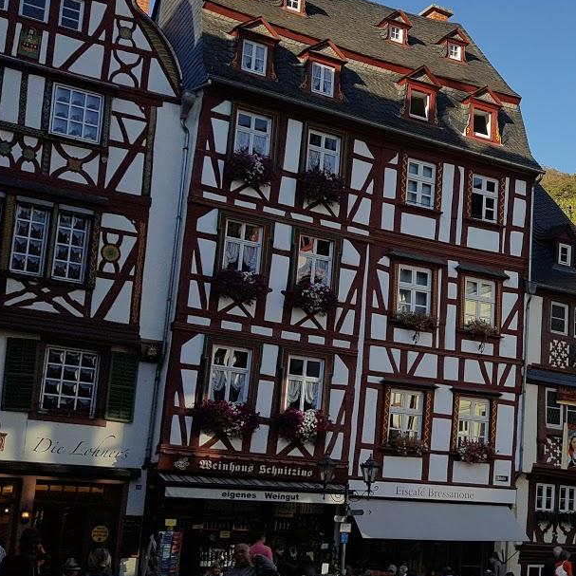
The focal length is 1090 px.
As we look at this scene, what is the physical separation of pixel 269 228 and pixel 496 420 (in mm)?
8572

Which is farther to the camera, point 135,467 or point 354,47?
point 354,47

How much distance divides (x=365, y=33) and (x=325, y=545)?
15.7 meters

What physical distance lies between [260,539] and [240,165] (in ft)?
33.9

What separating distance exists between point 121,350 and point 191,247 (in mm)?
3112

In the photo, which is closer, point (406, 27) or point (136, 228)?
point (136, 228)

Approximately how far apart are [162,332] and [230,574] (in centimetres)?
1379

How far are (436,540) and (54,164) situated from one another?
13.6 m

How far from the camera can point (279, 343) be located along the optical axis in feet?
89.5

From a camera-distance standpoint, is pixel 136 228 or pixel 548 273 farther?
pixel 548 273

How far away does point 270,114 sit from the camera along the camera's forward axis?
2827 cm

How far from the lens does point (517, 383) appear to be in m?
30.8

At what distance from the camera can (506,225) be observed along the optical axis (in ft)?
104

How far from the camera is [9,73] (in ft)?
81.6

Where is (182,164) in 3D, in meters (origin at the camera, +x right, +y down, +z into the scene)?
(-2.59, -3.03, 26.76)

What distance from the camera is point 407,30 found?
113 feet

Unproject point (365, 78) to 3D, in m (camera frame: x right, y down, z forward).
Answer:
(2.23, -6.02, 31.47)

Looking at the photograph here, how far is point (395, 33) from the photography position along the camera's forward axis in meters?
34.4

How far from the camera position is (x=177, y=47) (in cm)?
3055

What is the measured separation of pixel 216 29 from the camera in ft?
95.0

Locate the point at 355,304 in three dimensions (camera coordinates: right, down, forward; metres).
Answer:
(1.77, 0.42, 28.62)
